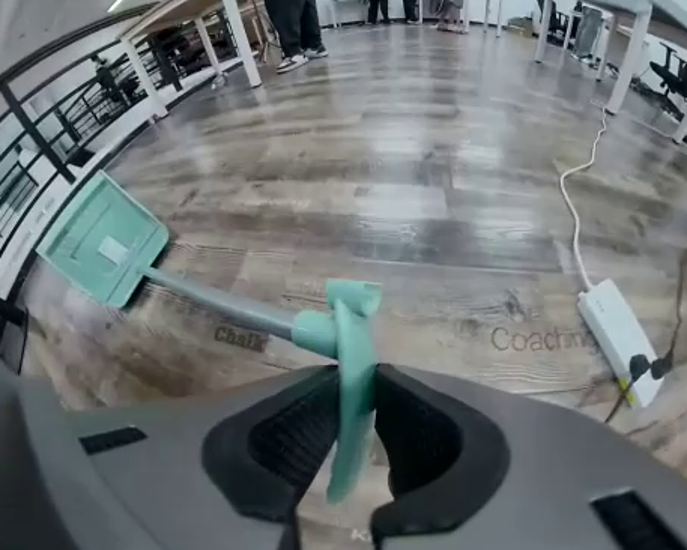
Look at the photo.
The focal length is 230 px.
Question: Please compare the point at (175, 172) and the point at (242, 206) and say which is nearer to the camera.
Answer: The point at (242, 206), it seems.

Question: Is the point at (152, 284) located more distant from the camera compared to the point at (478, 364)?
Answer: yes

Question: What distance is there between the point at (567, 275) and the point at (242, 206) in centimeters?
Answer: Straight line: 70.5 centimeters.

Question: camera to the point at (567, 275) distance pls
(Unit: centimeters)
Answer: Its depth is about 30.5 centimeters.

Question: camera distance: the point at (498, 338) less than the point at (558, 197)?
Answer: yes

Question: Estimate the real-world distance between the point at (478, 364) and the point at (498, 338). (Unit: centimeters)
Answer: Roughly 5.0 centimeters in a straight line.

Question: Find the real distance, not the image one, between the point at (558, 197) and the point at (175, 172). (Unit: centimeters)
Answer: Roughly 119.6 centimeters in a straight line.

